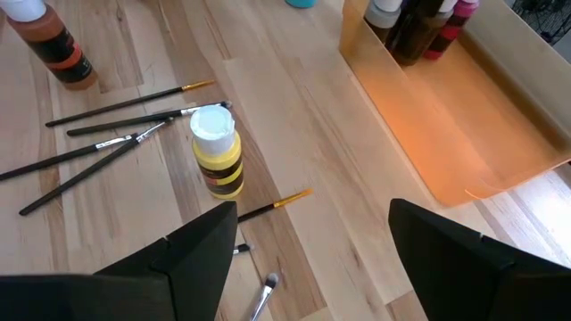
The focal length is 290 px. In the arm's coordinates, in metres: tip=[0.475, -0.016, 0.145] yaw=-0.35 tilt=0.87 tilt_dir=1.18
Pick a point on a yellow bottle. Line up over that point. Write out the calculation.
Yellow bottle: at (217, 145)
Going straight down, the gripper lands at: (295, 271)
Gap right in the image ≈ -0.055 m
Gap up in the image ≈ 0.060 m
Image right, in the arm's axes = (cos(yaw), sin(yaw)) = (cos(-0.35), sin(-0.35)) = (0.939, -0.343)
Image up, in the arm's axes = (-sin(yaw), cos(yaw)) = (0.343, 0.939)
Move = gap right × image right + gap up × image up = -0.055 × (0.939, -0.343) + 0.060 × (0.343, 0.939) = (-0.031, 0.075) m
New position = tip + move = (0.475, -0.016) + (-0.031, 0.075) = (0.444, 0.059) m
Length of the move = √((-0.031)² + 0.075²) = 0.081 m
Lined up already (within 0.02 m)? 0.081 ≥ 0.02, so no
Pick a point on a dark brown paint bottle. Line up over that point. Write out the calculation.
Dark brown paint bottle: at (34, 20)
Going straight down, the gripper lands at: (295, 271)
Gap right in the image ≈ -0.217 m
Gap up in the image ≈ 0.173 m
Image right, in the arm's axes = (cos(yaw), sin(yaw)) = (cos(-0.35), sin(-0.35)) = (0.939, -0.343)
Image up, in the arm's axes = (-sin(yaw), cos(yaw)) = (0.343, 0.939)
Move = gap right × image right + gap up × image up = -0.217 × (0.939, -0.343) + 0.173 × (0.343, 0.939) = (-0.144, 0.237) m
New position = tip + move = (0.475, -0.016) + (-0.144, 0.237) = (0.331, 0.221) m
Length of the move = √((-0.144)² + 0.237²) = 0.277 m
Lined up already (within 0.02 m)? 0.277 ≥ 0.02, so no
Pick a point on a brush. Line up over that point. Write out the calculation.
Brush: at (201, 84)
Going straight down, the gripper lands at: (295, 271)
Gap right in the image ≈ -0.104 m
Gap up in the image ≈ 0.189 m
Image right, in the arm's axes = (cos(yaw), sin(yaw)) = (cos(-0.35), sin(-0.35)) = (0.939, -0.343)
Image up, in the arm's axes = (-sin(yaw), cos(yaw)) = (0.343, 0.939)
Move = gap right × image right + gap up × image up = -0.104 × (0.939, -0.343) + 0.189 × (0.343, 0.939) = (-0.033, 0.213) m
New position = tip + move = (0.475, -0.016) + (-0.033, 0.213) = (0.442, 0.197) m
Length of the move = √((-0.033)² + 0.213²) = 0.216 m
Lined up already (within 0.02 m)? 0.216 ≥ 0.02, so no
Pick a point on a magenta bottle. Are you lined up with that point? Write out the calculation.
Magenta bottle: at (451, 35)
Going straight down, the gripper lands at: (295, 271)
Gap right in the image ≈ 0.183 m
Gap up in the image ≈ 0.260 m
Image right, in the arm's axes = (cos(yaw), sin(yaw)) = (cos(-0.35), sin(-0.35)) = (0.939, -0.343)
Image up, in the arm's axes = (-sin(yaw), cos(yaw)) = (0.343, 0.939)
Move = gap right × image right + gap up × image up = 0.183 × (0.939, -0.343) + 0.260 × (0.343, 0.939) = (0.261, 0.181) m
New position = tip + move = (0.475, -0.016) + (0.261, 0.181) = (0.736, 0.165) m
Length of the move = √(0.261² + 0.181²) = 0.318 m
Lined up (within 0.02 m)? 0.318 ≥ 0.02, so no
